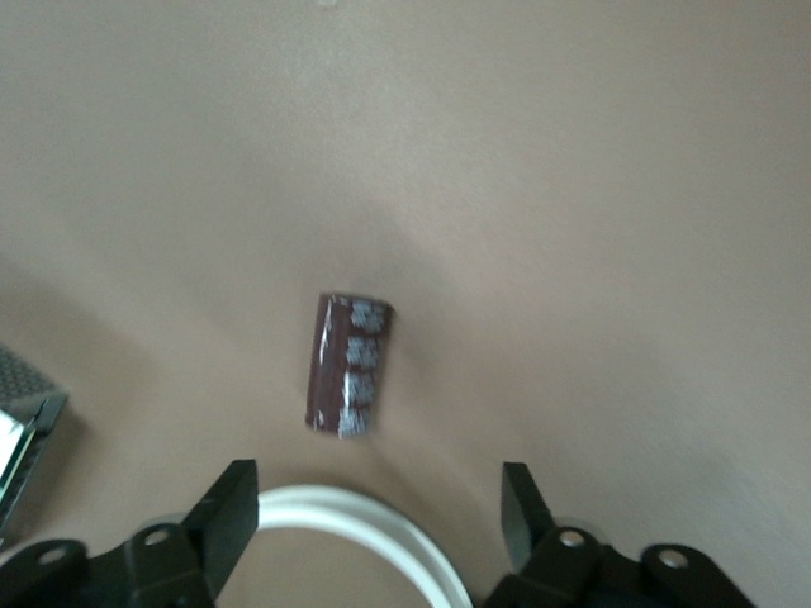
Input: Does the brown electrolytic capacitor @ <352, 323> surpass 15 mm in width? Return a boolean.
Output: True
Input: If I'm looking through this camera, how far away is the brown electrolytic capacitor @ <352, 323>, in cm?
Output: 20.8 cm
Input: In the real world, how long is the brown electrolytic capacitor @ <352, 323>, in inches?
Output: 2.4 in
